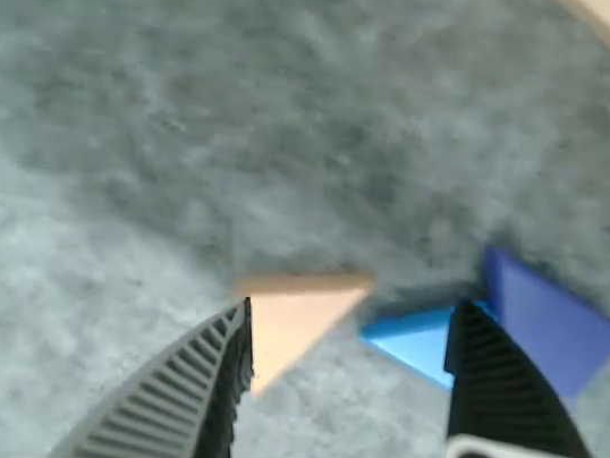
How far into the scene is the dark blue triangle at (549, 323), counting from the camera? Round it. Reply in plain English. Close to 6 inches.
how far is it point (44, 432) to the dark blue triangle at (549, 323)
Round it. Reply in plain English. Estimated: 6 inches.
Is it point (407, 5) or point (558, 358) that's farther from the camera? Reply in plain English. Probably point (558, 358).
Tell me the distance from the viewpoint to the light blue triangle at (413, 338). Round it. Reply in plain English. That's 6 inches.
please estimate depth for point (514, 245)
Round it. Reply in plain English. It's roughly 6 inches from the lens.
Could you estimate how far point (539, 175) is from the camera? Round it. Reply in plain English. It's 5 inches away.
